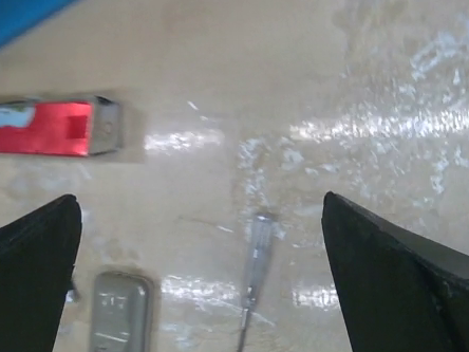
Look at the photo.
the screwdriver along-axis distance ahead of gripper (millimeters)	75
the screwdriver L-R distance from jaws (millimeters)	46 to the right
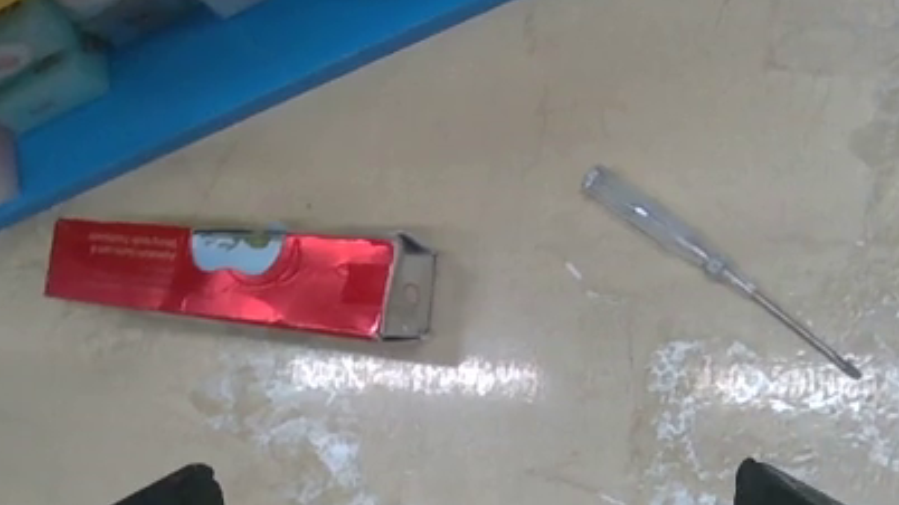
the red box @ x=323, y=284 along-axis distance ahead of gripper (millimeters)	185
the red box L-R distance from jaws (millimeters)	66 to the left
